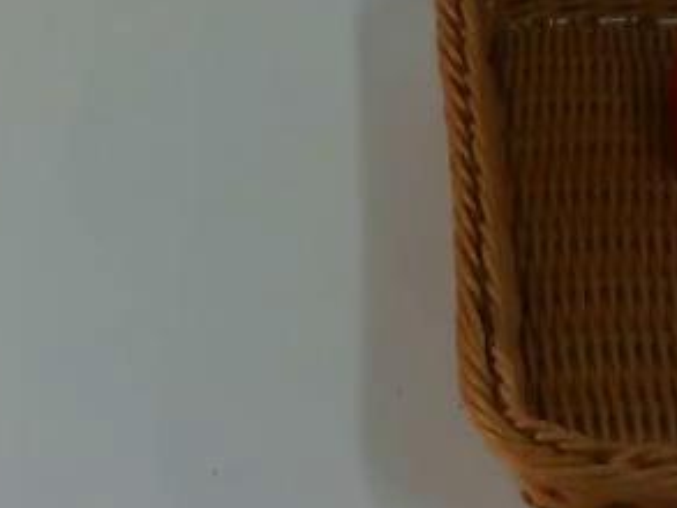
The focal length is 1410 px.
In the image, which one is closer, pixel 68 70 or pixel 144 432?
pixel 144 432

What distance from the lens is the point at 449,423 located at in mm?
483

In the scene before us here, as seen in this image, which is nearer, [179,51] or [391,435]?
[391,435]

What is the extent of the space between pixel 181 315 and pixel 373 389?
7.5 cm

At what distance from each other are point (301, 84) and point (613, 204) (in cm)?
14.1

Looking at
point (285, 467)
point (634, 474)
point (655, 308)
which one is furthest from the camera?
point (655, 308)

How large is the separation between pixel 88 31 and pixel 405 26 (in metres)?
0.138

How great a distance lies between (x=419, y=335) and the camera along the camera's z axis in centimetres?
50.8

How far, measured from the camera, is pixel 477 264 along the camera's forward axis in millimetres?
448

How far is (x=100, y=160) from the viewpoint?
0.560 metres

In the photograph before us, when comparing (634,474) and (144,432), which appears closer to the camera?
(634,474)

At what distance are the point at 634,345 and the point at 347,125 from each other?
0.154m

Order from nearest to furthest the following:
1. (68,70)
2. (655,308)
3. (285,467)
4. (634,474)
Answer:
(634,474) < (285,467) < (655,308) < (68,70)

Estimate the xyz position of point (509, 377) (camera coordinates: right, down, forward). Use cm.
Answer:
(5.0, 3.6, 41.9)

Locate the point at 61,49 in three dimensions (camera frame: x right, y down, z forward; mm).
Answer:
(-119, -88, 605)

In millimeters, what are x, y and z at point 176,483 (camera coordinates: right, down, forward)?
(-53, 75, 459)

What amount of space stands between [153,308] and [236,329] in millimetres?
32

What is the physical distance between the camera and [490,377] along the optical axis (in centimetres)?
42.0

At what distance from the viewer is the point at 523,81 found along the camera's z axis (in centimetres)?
58.8

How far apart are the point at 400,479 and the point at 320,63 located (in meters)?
0.213

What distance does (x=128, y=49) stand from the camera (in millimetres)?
608

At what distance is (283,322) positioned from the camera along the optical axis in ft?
1.670

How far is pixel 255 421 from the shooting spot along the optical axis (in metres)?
0.478
